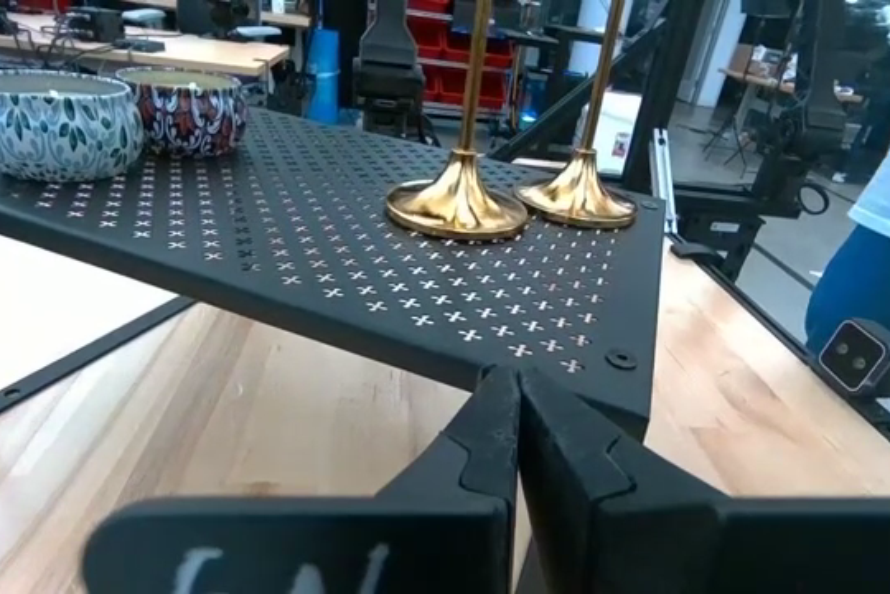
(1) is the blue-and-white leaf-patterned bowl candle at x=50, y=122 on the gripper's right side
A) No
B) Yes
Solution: A
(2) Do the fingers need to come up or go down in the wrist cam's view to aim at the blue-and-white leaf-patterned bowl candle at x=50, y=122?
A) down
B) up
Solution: B
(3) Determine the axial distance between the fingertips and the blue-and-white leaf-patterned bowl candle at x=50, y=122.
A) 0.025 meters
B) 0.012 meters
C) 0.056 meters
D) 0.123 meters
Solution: D
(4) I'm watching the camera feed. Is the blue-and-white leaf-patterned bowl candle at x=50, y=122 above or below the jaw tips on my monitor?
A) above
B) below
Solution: A
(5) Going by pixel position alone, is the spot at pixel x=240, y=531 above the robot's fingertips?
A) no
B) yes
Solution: A
